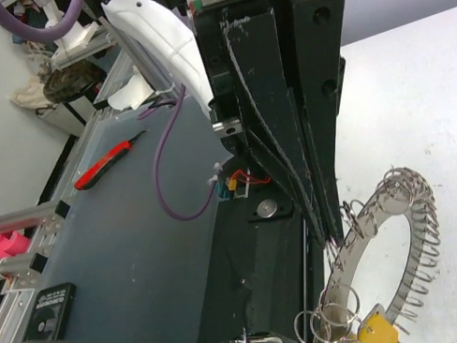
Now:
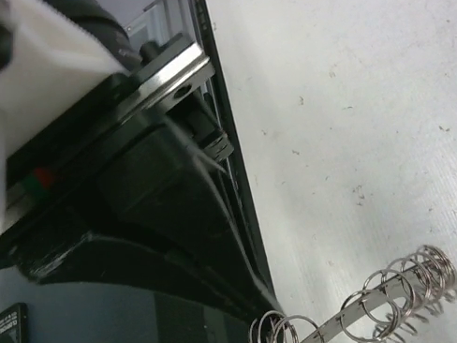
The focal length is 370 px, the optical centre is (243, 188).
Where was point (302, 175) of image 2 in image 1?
[378, 236]
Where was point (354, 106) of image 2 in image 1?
[445, 185]
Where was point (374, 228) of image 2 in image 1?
[444, 304]
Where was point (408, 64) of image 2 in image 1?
out of view
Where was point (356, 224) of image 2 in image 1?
[426, 296]
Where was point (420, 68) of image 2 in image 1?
out of view
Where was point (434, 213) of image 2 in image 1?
out of view
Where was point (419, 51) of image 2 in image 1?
out of view
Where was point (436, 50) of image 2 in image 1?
out of view
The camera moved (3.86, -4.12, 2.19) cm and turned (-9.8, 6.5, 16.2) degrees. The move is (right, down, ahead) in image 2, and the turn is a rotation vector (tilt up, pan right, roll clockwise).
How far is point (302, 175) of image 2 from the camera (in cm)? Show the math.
In image 1: (378, 236)
Lens distortion: small
Corrected for the turn = (378, 236) rotated by (9.8, -6.5, -16.2) degrees = (332, 140)
Shift in y = 140 - 175 = -35 px
Pixels from centre = 140 - 188 = -48 px
Depth = (focal length * move down - pixels from centre * move ahead) / shift = (370 * (-4.12) - (-48) * 2.19) / (-35) = (-1524.4 - (-105.12)) / (-35) = -1419.28 / (-35) = 40.6 cm
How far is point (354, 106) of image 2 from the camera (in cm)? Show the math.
In image 1: (445, 185)
Lens distortion: small
Corrected for the turn = (445, 185) rotated by (9.8, -6.5, -16.2) degrees = (381, 74)
Shift in y = 74 - 106 = -32 px
Pixels from centre = 74 - 188 = -114 px
Depth = (focal length * move down - pixels from centre * move ahead) / shift = (370 * (-4.12) - (-114) * 2.19) / (-32) = (-1524.4 - (-249.66)) / (-32) = -1274.74 / (-32) = 39.8 cm
